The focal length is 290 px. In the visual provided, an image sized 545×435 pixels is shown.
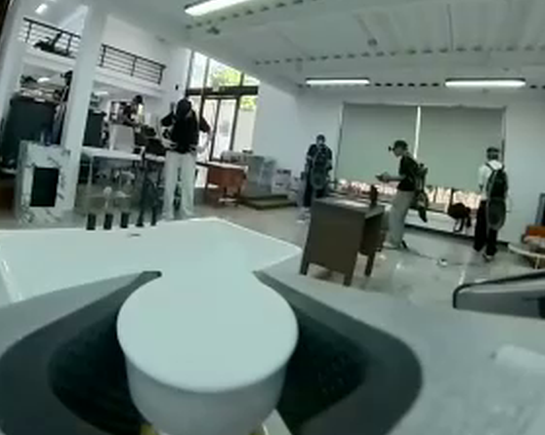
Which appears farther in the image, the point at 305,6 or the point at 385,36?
the point at 385,36

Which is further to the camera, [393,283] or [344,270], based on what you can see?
[393,283]

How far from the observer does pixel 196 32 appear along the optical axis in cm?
382.6

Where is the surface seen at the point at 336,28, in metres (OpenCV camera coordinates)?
(0.997, -2.476, 3.496)

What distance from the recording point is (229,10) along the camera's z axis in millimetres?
3181

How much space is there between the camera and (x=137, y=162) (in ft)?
12.207

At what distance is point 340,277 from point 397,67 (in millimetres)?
3443

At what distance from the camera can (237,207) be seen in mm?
5652

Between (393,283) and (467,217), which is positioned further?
(467,217)

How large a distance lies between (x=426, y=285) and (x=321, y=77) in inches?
151.54

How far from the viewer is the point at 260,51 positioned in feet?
15.447

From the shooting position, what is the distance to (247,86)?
18.571ft

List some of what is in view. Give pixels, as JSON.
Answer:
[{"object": "white-capped bottle", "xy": [208, 369]}]

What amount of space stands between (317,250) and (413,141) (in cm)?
438.1

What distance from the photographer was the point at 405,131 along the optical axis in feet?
19.375

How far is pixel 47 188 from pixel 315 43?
4.281 m

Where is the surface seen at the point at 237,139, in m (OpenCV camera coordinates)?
(-0.699, -1.598, 5.944)

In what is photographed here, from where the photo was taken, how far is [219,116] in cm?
591.0
